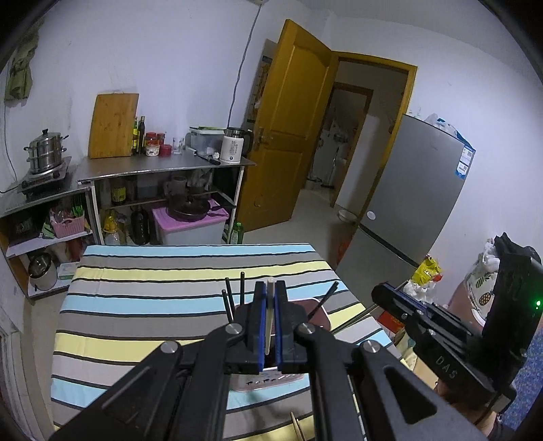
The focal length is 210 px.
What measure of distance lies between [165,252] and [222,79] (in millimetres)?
1485

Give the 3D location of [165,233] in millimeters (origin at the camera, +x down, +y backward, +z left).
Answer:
(3, -1222, 656)

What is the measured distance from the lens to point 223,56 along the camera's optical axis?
1163 mm

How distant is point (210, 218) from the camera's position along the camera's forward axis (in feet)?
4.76

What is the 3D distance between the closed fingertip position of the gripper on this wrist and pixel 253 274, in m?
0.42

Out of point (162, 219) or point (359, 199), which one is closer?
point (162, 219)

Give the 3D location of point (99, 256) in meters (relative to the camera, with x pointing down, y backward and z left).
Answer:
(0.064, -0.428, 0.460)

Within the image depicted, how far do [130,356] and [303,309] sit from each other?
359 millimetres

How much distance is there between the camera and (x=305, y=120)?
1.70 m

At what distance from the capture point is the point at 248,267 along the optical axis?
1.845ft

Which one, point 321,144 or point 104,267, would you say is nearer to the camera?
point 104,267

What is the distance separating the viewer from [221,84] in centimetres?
132.1

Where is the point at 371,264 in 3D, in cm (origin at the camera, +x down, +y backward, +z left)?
(20.3, -122.9, -66.5)

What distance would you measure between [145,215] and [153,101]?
0.84 meters

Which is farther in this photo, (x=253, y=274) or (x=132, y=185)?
(x=132, y=185)

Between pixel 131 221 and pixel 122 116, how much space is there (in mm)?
779

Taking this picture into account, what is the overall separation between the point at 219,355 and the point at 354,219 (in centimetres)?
298.8

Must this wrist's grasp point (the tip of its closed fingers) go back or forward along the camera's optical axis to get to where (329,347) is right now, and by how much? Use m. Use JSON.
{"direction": "back", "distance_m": 0.064}

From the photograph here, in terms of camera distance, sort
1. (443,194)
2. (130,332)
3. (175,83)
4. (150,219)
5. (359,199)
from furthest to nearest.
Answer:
(359,199)
(150,219)
(175,83)
(443,194)
(130,332)

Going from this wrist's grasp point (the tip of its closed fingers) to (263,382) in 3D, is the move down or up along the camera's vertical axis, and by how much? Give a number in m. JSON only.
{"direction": "down", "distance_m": 0.212}

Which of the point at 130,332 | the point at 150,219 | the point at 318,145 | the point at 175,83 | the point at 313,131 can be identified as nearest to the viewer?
the point at 130,332

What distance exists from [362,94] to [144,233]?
3.29 m

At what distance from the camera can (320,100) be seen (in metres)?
1.66

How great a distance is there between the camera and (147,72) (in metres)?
0.91

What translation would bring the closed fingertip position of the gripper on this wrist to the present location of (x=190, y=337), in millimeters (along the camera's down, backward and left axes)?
(163, -211, 147)

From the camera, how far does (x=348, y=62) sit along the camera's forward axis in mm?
2274

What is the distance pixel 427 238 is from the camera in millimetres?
941
